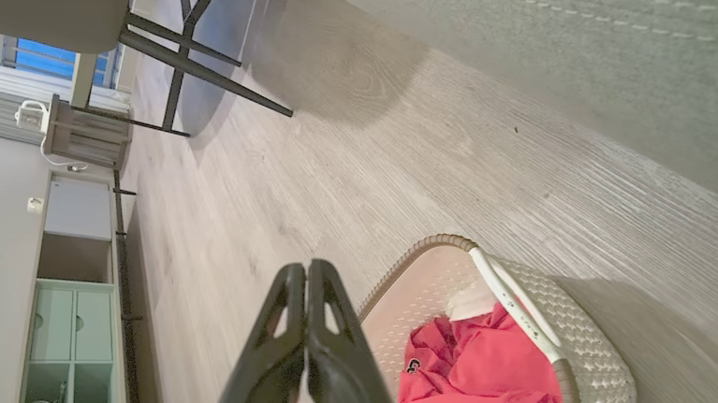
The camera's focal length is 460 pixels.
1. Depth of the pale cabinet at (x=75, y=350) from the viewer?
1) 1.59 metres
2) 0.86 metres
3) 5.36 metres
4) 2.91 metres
1
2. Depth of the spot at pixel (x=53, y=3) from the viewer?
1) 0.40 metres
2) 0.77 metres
2
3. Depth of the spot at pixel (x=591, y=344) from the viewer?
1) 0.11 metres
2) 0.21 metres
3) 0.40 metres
3
